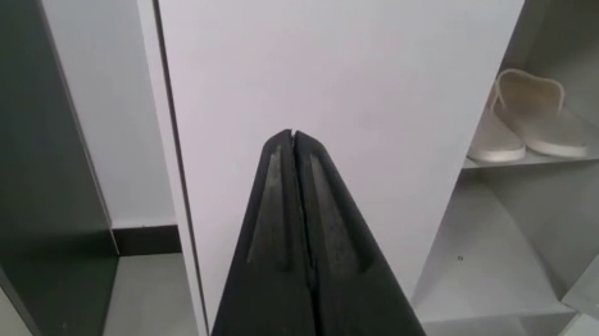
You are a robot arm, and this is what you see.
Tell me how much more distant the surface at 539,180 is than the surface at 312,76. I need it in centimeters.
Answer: 32.2
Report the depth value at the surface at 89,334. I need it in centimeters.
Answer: 58.7
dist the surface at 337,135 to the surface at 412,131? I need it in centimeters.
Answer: 6.2
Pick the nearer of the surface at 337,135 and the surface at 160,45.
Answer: surface at 160,45
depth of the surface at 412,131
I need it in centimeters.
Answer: 35.3
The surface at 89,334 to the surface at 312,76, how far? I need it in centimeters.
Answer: 52.8
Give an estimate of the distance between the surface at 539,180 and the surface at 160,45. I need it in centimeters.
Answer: 57.0
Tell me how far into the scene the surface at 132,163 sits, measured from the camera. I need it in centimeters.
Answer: 65.0
